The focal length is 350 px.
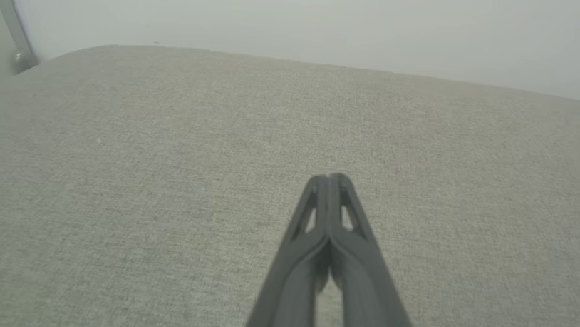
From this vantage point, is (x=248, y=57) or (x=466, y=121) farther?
(x=248, y=57)

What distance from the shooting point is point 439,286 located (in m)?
0.200

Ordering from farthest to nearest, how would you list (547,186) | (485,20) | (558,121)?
(485,20) → (558,121) → (547,186)

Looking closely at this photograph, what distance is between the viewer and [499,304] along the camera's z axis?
189mm

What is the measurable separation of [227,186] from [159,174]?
0.052 meters

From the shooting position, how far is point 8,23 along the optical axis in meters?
0.753

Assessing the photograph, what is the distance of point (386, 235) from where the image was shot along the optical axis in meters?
0.228

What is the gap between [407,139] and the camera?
0.313 metres

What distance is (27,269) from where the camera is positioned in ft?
0.706

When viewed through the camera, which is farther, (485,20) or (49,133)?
(485,20)

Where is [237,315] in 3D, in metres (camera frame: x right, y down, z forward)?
(-0.027, 0.081, 0.192)

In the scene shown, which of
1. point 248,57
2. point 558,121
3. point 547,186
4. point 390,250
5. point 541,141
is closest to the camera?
point 390,250

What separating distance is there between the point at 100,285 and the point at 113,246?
0.98 inches

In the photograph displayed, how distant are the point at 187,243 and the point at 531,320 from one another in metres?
0.211

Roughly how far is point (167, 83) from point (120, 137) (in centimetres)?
11.0

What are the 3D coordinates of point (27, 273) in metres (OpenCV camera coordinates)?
(-0.146, 0.062, 0.213)

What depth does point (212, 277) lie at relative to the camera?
209 mm

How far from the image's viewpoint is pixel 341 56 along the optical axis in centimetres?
65.7

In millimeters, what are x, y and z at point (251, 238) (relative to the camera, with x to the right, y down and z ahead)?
(-23, 48, 228)

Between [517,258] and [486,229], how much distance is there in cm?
2.7

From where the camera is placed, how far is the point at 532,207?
243 mm

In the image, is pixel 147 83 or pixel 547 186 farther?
pixel 147 83

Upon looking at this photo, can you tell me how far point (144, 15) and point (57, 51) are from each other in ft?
0.761
